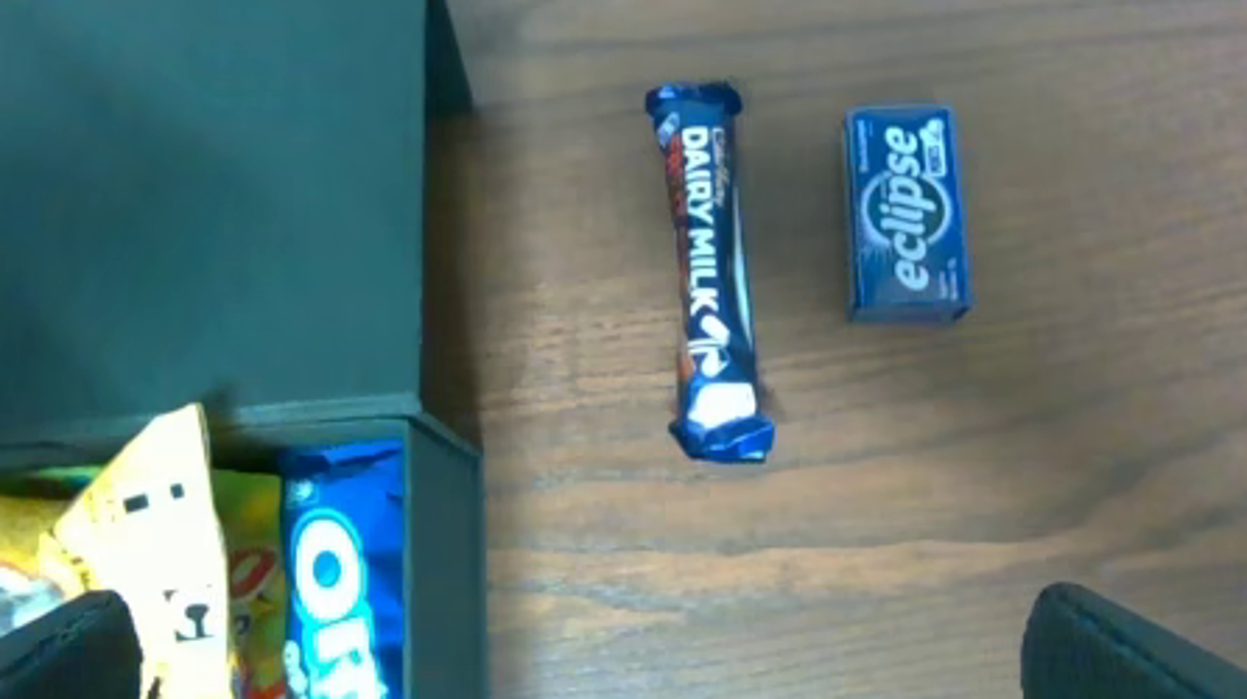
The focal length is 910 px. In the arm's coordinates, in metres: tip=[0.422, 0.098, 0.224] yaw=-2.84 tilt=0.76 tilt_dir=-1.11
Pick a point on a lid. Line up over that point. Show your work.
Lid: pixel (160, 194)
Going straight down, the gripper lands at: (673, 640)
Gap right in the picture ≈ -0.160 m
Gap up in the picture ≈ 0.139 m
Picture right, in the arm's axes = (cos(yaw), sin(yaw)) = (cos(-2.84), sin(-2.84)) = (-0.955, -0.297)
Picture up, in the arm's axes = (-sin(yaw), cos(yaw)) = (0.297, -0.955)
Move = gap right × picture right + gap up × picture up = -0.160 × (-0.955, -0.297) + 0.139 × (0.297, -0.955) = (0.194, -0.085) m
Target = tip + move = (0.422, 0.098) + (0.194, -0.085) = (0.616, 0.013) m
Distance to move = √(0.194² + (-0.085)²) = 0.212 m
Lined up to begin with (within 0.02 m)? 0.212 ≥ 0.02, so no
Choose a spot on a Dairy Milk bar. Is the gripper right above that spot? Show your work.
Dairy Milk bar: pixel (708, 272)
Going straight down, the gripper lands at: (673, 640)
Gap right in the picture ≈ 0.018 m
Gap up in the picture ≈ 0.121 m
Picture right, in the arm's axes = (cos(yaw), sin(yaw)) = (cos(-2.84), sin(-2.84)) = (-0.955, -0.297)
Picture up, in the arm's axes = (-sin(yaw), cos(yaw)) = (0.297, -0.955)
Move = gap right × picture right + gap up × picture up = 0.018 × (-0.955, -0.297) + 0.121 × (0.297, -0.955) = (0.019, -0.121) m
Target = tip + move = (0.422, 0.098) + (0.019, -0.121) = (0.441, -0.023) m
Distance to move = √(0.019² + (-0.121)²) = 0.122 m
Lined up (within 0.02 m)? 0.122 ≥ 0.02, so no
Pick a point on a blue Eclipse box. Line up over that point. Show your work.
Blue Eclipse box: pixel (907, 219)
Going straight down, the gripper lands at: (673, 640)
Gap right in the picture ≈ 0.088 m
Gap up in the picture ≈ 0.141 m
Picture right, in the arm's axes = (cos(yaw), sin(yaw)) = (cos(-2.84), sin(-2.84)) = (-0.955, -0.297)
Picture up, in the arm's axes = (-sin(yaw), cos(yaw)) = (0.297, -0.955)
Move = gap right × picture right + gap up × picture up = 0.088 × (-0.955, -0.297) + 0.141 × (0.297, -0.955) = (-0.042, -0.161) m
Target = tip + move = (0.422, 0.098) + (-0.042, -0.161) = (0.380, -0.063) m
Distance to move = √((-0.042)² + (-0.161)²) = 0.166 m
Lined up to begin with (within 0.02 m)? 0.166 ≥ 0.02, so no
